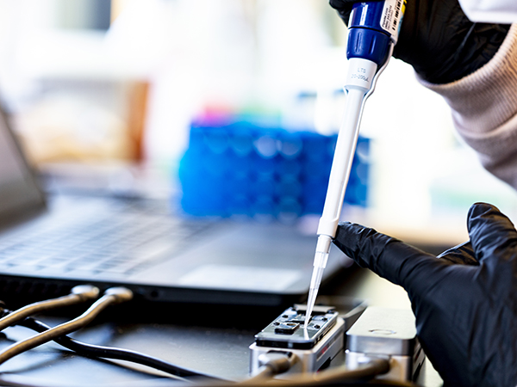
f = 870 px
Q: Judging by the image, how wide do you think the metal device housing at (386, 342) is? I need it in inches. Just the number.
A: 1.4
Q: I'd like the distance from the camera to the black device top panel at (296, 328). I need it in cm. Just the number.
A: 44.3
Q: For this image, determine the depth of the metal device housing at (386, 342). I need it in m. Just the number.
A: 0.422
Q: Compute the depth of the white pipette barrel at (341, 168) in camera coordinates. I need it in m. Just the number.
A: 0.478
